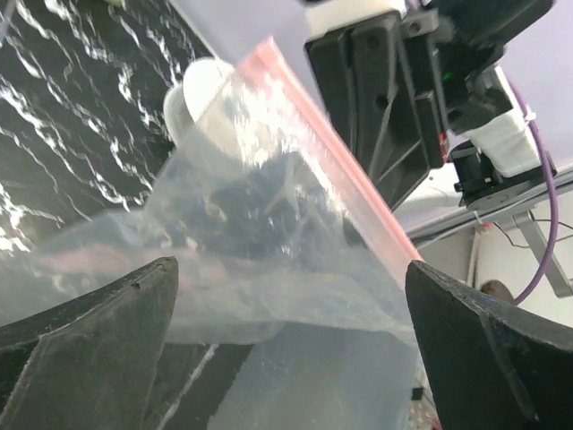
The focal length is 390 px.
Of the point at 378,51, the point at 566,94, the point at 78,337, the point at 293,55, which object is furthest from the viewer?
the point at 293,55

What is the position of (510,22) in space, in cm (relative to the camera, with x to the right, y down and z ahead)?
(15.7, -13.5, 26.6)

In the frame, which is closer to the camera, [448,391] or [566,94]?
[448,391]

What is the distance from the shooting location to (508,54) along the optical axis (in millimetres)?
612

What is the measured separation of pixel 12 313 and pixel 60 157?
200 millimetres

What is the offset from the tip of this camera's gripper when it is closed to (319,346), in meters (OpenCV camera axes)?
(0.057, 0.212, 0.528)

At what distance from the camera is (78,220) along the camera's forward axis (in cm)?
48.2

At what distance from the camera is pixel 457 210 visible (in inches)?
31.86

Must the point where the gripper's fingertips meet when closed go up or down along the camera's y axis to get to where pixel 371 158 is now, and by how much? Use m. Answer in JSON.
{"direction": "up", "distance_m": 0.052}

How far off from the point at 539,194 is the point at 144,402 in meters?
0.645

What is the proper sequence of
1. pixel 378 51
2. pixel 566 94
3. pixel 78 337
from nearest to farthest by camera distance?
1. pixel 78 337
2. pixel 378 51
3. pixel 566 94

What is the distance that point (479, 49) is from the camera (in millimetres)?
284

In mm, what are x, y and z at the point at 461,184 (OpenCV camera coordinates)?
(245, -42, 535)

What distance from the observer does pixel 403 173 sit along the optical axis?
251 mm

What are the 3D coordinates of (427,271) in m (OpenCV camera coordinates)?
(0.045, 0.018, 0.123)

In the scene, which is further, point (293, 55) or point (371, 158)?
point (293, 55)

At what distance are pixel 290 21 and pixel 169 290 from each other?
2.415ft

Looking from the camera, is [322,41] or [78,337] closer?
[78,337]

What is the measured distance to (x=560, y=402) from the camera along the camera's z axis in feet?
0.198

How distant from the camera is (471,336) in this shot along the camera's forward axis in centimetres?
9.1

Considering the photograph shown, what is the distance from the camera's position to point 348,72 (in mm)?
227

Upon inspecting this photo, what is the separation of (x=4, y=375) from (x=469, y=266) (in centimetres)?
351.9

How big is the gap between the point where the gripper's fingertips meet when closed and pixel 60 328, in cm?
8.5

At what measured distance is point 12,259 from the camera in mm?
418

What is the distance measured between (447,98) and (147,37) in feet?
1.853

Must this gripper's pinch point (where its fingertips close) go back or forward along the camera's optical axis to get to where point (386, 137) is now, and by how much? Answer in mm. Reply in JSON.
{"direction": "forward", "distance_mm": 90}

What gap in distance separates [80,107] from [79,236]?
0.193 meters
